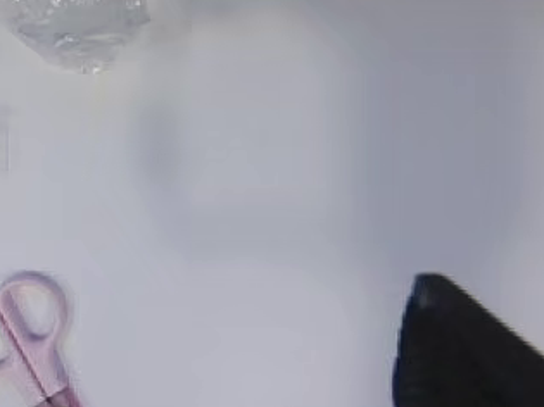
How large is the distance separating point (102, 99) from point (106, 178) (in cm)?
3.6

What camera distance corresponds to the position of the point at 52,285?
38.0 centimetres

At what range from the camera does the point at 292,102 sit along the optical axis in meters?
0.371

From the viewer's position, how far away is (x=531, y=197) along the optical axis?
36.9 cm

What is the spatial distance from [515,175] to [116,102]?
175mm

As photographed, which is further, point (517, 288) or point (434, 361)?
point (517, 288)

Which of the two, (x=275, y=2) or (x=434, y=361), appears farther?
(x=275, y=2)

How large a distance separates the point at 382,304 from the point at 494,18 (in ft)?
0.430

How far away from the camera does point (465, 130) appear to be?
1.208 ft

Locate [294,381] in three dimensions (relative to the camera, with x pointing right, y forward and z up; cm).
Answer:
(0.9, 37.9, -7.7)

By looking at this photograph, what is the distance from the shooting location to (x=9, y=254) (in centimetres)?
38.1

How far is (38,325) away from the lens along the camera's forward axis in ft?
1.255

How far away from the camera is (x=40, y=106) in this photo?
0.377 metres

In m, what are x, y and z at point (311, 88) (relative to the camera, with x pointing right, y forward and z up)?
(0.017, 0.370, 0.050)

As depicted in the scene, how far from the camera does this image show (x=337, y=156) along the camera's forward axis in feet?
1.219

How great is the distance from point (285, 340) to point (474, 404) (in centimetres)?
28.4

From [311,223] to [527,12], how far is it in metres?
0.127

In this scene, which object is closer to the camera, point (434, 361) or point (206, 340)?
point (434, 361)

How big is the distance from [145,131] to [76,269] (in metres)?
0.070

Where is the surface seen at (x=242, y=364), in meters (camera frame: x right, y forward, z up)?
(-0.013, 0.379, -0.070)

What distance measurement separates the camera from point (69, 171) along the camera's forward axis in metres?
0.378
